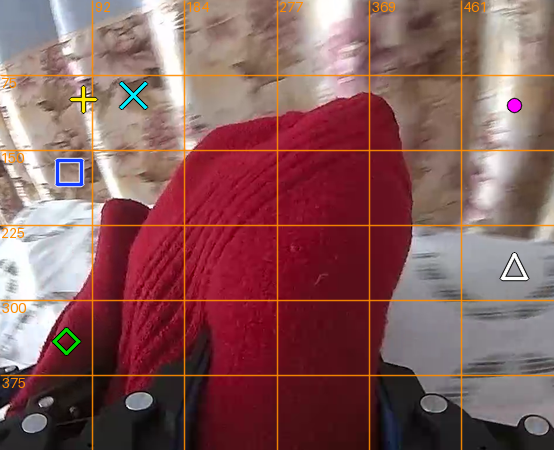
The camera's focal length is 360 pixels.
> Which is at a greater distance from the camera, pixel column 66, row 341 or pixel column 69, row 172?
pixel column 69, row 172
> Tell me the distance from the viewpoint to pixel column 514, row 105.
around 12.9in
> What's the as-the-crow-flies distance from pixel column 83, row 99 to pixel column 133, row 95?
around 3.7in
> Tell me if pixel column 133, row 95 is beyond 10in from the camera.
yes
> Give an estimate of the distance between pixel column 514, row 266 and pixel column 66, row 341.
around 14.2in
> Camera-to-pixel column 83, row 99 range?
around 22.0in
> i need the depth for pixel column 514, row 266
around 11.5in
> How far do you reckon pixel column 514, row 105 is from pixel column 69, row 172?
around 32.3in
